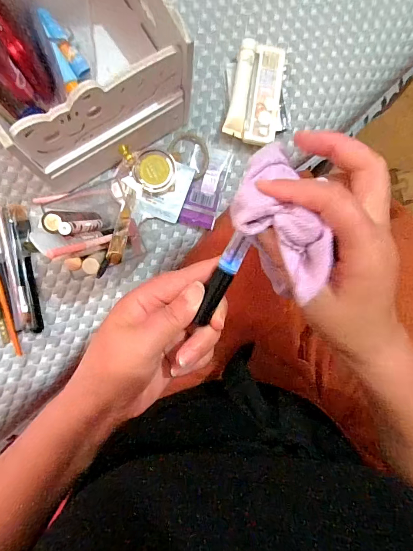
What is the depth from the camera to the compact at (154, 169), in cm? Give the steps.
Edges: (154, 149), (154, 193)
Actual span across the line of sight ≈ 5.1 cm
Span in pixels = 193 − 149 = 44 px
Focal length ≈ 330 px
Distance = focal length × actual span / span in pixels = 330 × 5.1 / 44 = 38.2 cm
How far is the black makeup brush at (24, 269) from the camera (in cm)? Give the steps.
Edges: (10, 205), (27, 332)
Actual span across the line of sight ≈ 14.6 cm
Span in pixels = √((27 − 10)² + (332 − 205)²) = 128 px
Distance = focal length × actual span / span in pixels = 330 × 14.6 / 128 = 37.6 cm
